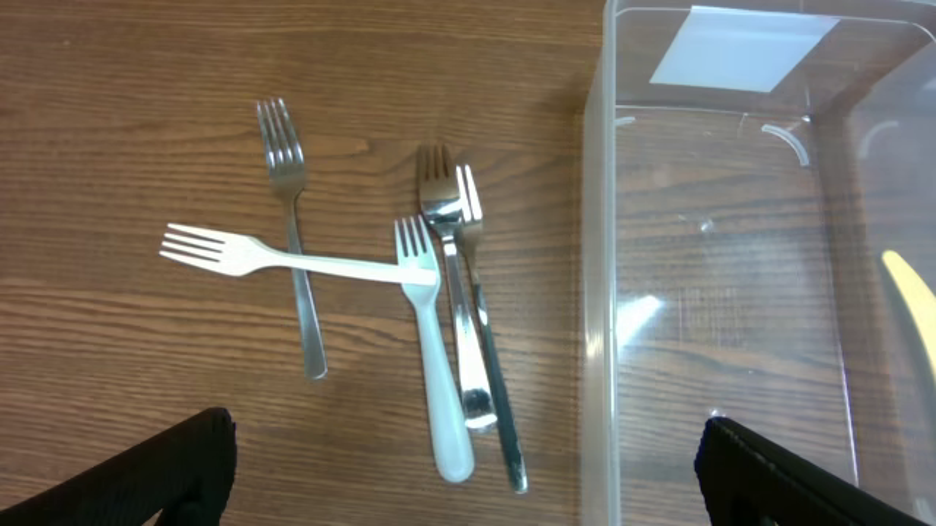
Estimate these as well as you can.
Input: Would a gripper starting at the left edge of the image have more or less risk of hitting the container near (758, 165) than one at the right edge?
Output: Less
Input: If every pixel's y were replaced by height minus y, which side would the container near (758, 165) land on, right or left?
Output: Right
